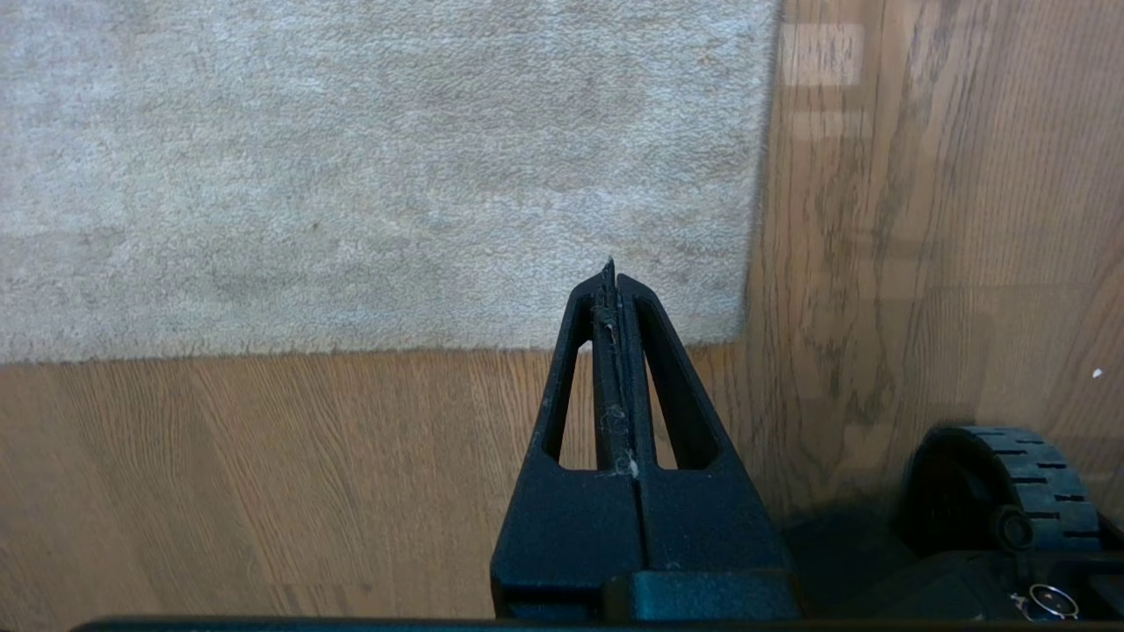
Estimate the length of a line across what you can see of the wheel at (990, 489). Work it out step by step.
Physical size ≈ 14.5 cm
Edge pixels: (904, 492), (1083, 486)
Size in pixels = sqrt((1083 - 904)^2 + (492 - 486)^2) = 179 px
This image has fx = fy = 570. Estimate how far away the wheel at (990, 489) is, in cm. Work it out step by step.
Depth = focal length * physical size / size in pixels = 570 * 14.5 / 179 = 46.2 cm
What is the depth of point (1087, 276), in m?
0.454
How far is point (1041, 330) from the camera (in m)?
0.475
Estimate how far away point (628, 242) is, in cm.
43.8
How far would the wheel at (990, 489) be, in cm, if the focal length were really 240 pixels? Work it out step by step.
Depth = focal length * physical size / size in pixels = 240 * 14.5 / 179 = 19.4 cm
